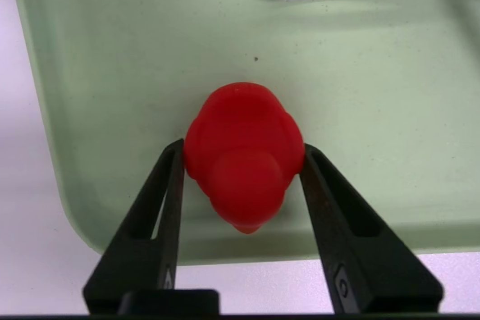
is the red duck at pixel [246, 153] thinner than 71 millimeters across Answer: yes
